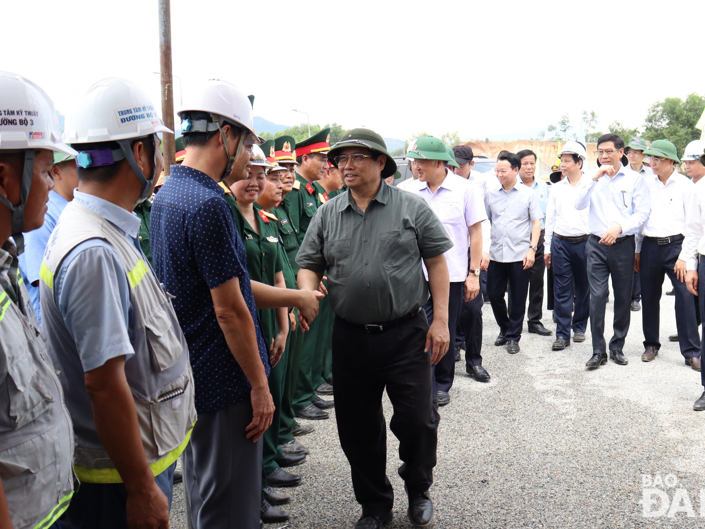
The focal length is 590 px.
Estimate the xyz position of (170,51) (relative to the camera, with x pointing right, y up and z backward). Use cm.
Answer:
(-317, 372, -1039)

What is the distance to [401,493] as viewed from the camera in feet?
12.3

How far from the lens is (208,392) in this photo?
2.29 m

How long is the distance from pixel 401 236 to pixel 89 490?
195cm

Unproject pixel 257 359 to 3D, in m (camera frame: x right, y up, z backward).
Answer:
(-0.36, -0.36, -2.26)

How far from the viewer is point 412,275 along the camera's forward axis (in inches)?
127

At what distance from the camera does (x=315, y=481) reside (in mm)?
3904

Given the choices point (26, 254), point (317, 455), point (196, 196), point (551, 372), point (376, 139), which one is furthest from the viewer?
point (551, 372)

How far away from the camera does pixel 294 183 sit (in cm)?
578

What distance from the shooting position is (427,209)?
3.34m

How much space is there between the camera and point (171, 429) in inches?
74.3

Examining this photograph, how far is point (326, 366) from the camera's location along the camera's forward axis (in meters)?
6.08

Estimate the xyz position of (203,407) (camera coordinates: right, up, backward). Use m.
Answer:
(-0.57, -0.55, -2.30)

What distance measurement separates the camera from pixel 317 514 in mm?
3485

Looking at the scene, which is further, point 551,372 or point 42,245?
point 551,372

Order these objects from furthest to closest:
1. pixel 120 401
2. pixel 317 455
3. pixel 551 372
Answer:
pixel 551 372
pixel 317 455
pixel 120 401

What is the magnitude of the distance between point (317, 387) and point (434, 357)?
2.63 metres

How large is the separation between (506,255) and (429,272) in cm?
387

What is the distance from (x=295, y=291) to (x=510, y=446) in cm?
239

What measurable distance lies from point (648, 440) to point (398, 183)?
5801 mm

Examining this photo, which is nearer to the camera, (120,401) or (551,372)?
(120,401)

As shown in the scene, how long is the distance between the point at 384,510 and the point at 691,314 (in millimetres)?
4528

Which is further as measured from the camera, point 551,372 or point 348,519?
point 551,372
